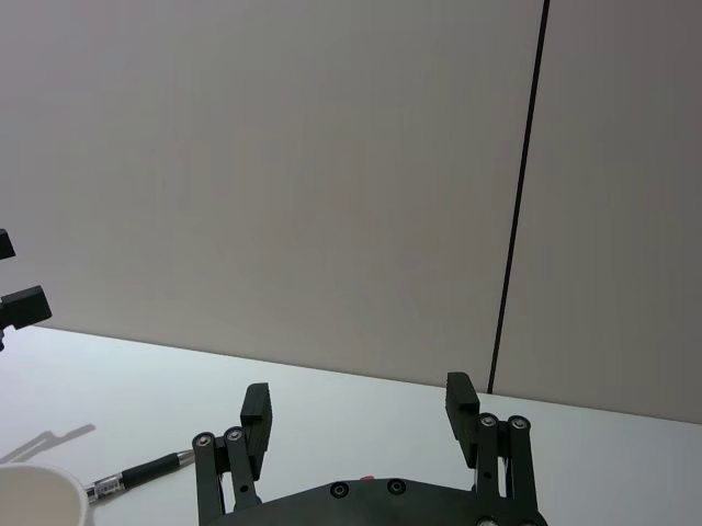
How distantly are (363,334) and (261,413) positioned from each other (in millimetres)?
288

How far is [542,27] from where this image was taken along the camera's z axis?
309 millimetres

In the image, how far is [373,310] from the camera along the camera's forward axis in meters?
0.42

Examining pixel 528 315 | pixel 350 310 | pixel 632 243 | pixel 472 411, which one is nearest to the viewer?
pixel 472 411

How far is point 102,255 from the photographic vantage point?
1.573ft

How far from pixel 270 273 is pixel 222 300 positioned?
69mm

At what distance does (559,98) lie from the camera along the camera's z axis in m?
0.32

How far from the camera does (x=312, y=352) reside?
45.3 cm

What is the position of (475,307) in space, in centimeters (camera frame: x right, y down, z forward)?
(11.6, 4.0, 39.4)

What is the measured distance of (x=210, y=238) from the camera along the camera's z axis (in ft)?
1.43

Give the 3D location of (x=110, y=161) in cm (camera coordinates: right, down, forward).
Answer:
(-24.2, -10.4, 43.6)

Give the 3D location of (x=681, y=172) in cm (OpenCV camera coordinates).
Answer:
(24.7, -6.8, 31.8)

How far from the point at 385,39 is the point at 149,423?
0.38 metres

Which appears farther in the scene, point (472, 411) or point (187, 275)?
point (187, 275)

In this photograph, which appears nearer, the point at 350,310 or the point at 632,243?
the point at 632,243

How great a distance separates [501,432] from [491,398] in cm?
29.9

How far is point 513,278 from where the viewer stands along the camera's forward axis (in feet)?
1.23

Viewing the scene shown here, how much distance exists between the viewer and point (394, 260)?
0.40 m

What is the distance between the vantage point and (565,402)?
1.325ft

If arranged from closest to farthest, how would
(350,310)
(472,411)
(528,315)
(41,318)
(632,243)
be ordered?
1. (472,411)
2. (41,318)
3. (632,243)
4. (528,315)
5. (350,310)

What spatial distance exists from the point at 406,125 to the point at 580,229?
0.542ft

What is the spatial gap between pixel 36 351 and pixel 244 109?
36.8 centimetres
